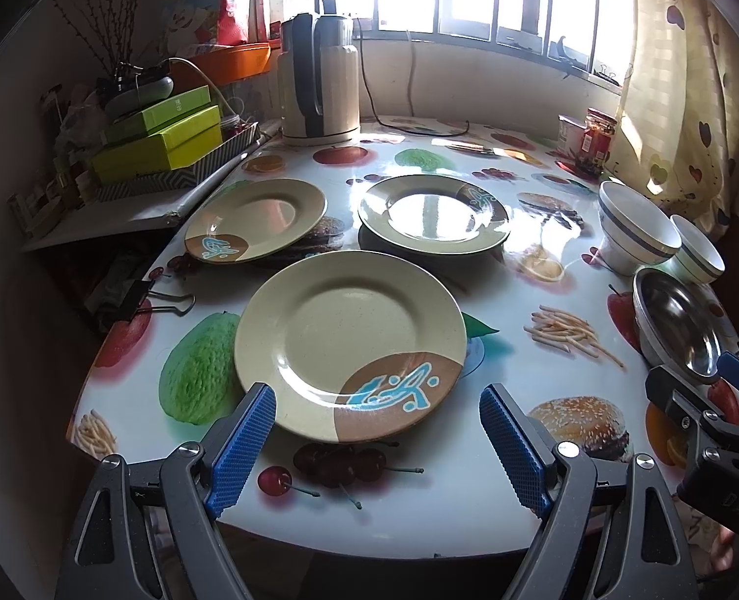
In this image, the depth of the surface at column 291, row 120 is roughly 434 millimeters.
Relative to the camera, the surface at column 269, row 70 sits at a depth of 533 millimeters.
From the lens, the surface at column 370, row 103 is about 613 millimeters away.
The Euclidean distance from the surface at column 325, row 521 to the surface at column 269, row 70 measures 802 millimeters.
From the viewpoint of this photo, the surface at column 325, row 521 is 120 millimeters away.
In this image, the depth of the surface at column 337, row 233 is roughly 277 millimeters.
Looking through the camera, the surface at column 527, row 248 is about 263 millimeters away.
From the surface at column 370, row 103 to the surface at column 415, row 557 it is 783 millimeters.
